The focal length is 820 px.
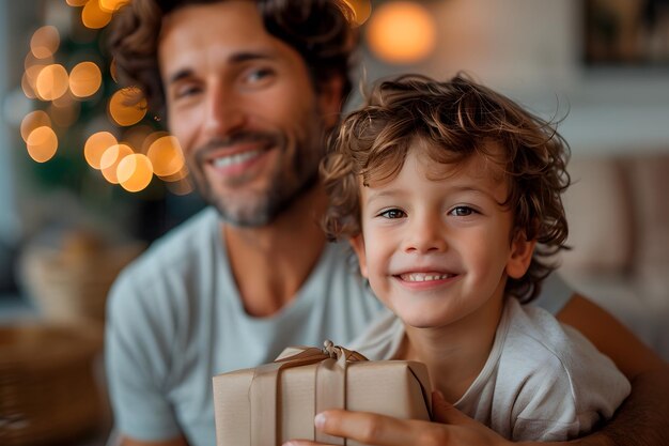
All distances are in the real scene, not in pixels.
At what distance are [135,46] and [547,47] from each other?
3.74 meters

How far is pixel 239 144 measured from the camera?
133 cm

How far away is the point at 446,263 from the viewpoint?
0.84m

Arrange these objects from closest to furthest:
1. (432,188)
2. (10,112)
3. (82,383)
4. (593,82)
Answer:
(432,188) → (82,383) → (10,112) → (593,82)

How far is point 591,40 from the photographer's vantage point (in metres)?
4.75

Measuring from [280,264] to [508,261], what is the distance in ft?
2.07

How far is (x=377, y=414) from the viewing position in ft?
2.49

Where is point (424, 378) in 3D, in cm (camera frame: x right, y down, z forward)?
(9, 15, 80)

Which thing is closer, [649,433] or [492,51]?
[649,433]

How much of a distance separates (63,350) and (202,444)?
1209 millimetres

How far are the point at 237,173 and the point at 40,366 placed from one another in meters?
1.29

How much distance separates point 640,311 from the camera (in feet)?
9.73

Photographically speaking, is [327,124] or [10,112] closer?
[327,124]

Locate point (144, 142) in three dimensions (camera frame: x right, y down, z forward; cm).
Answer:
(-81, -34, 352)

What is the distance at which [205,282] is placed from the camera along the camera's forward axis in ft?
4.83

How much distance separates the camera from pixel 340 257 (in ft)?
4.78

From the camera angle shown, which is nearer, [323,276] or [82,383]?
[323,276]

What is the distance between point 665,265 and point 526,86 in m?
1.85

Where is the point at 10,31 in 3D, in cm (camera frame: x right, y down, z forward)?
(-177, -104, 450)

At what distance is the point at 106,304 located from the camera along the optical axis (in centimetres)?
348

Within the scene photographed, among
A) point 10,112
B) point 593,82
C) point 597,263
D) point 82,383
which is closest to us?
point 82,383

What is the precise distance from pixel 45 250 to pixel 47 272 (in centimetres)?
60

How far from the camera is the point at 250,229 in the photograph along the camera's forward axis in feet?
4.72
